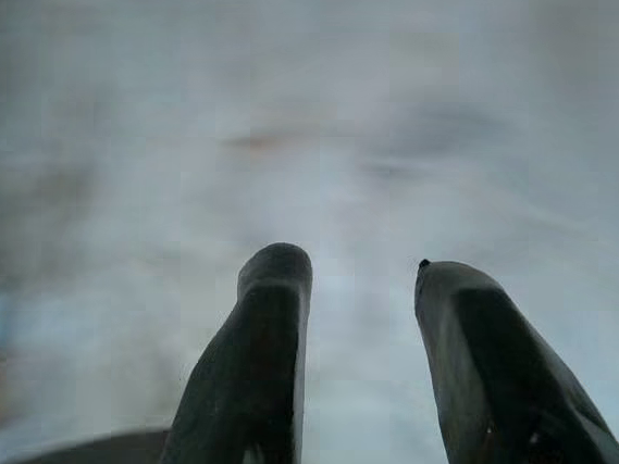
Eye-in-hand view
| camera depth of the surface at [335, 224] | 0.913 m |
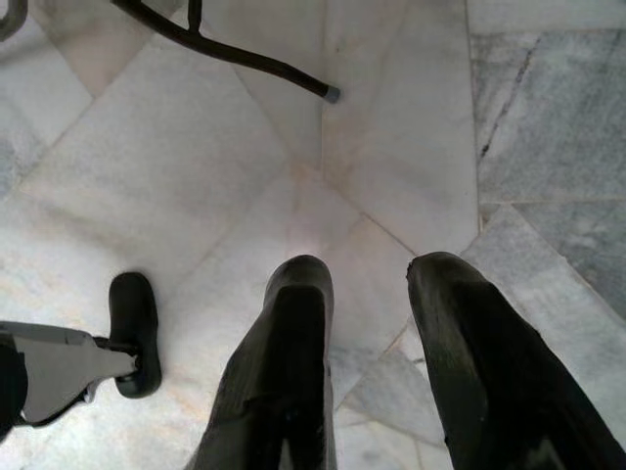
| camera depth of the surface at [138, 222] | 0.665 m |
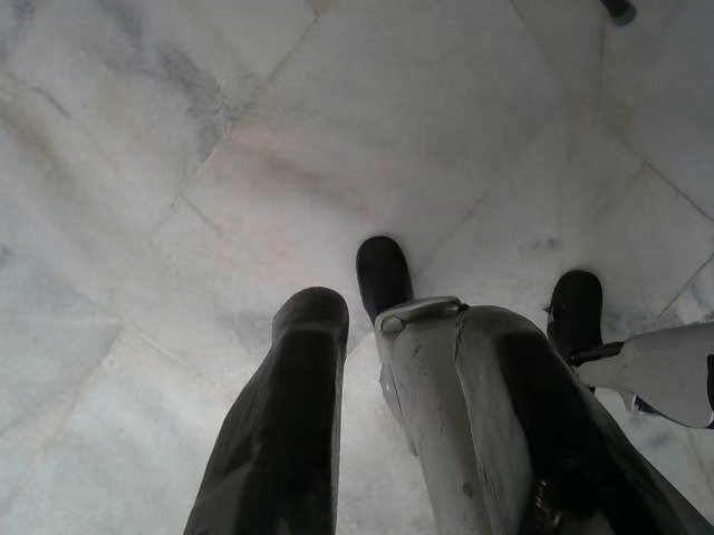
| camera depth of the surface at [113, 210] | 0.623 m |
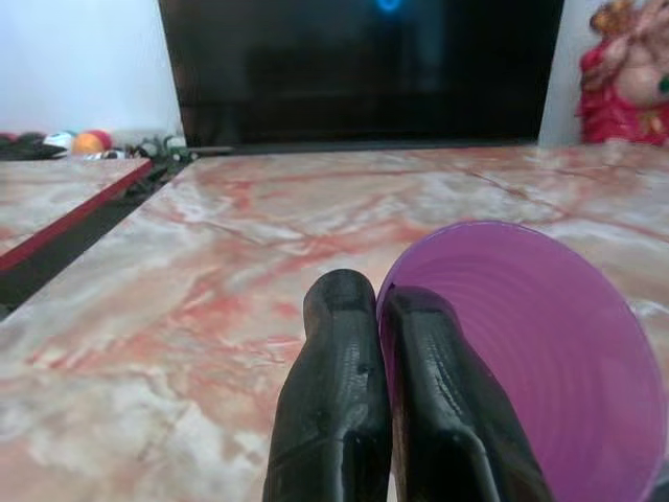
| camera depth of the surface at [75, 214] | 0.627 m |
